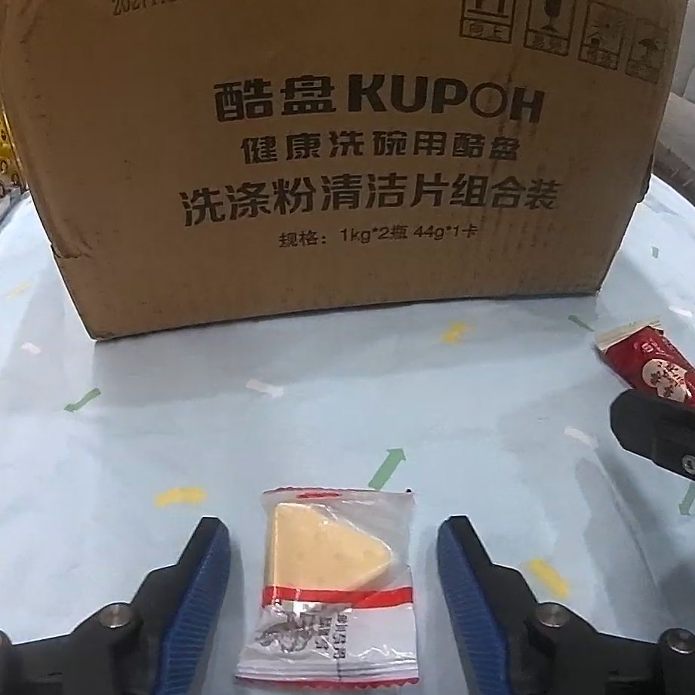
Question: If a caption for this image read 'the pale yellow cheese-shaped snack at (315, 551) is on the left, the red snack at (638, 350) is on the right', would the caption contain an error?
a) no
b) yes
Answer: a

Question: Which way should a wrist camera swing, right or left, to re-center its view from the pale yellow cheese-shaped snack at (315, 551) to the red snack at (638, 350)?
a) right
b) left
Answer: a

